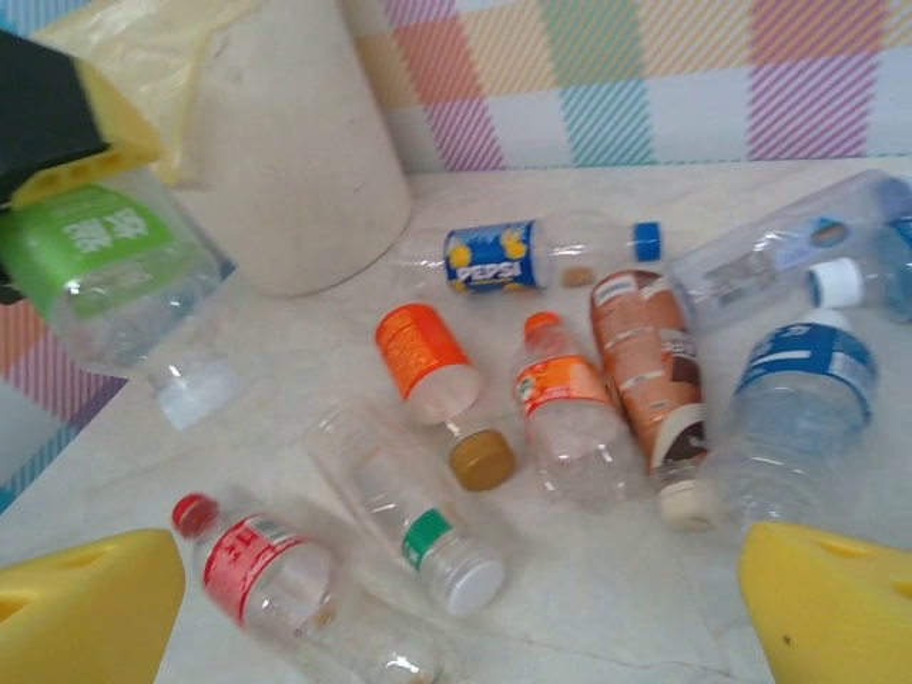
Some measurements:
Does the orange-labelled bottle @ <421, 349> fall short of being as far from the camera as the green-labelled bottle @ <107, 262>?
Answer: no
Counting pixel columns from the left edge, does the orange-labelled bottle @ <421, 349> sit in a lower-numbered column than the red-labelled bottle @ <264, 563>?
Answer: no
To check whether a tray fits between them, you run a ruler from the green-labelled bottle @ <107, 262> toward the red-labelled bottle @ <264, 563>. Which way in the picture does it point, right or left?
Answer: right
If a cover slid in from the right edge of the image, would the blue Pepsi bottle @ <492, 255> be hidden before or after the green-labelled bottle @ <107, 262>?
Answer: before
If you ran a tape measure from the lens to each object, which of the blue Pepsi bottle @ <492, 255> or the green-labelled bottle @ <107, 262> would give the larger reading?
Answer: the blue Pepsi bottle
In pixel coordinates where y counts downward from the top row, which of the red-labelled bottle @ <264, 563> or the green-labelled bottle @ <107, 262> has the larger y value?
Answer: the red-labelled bottle
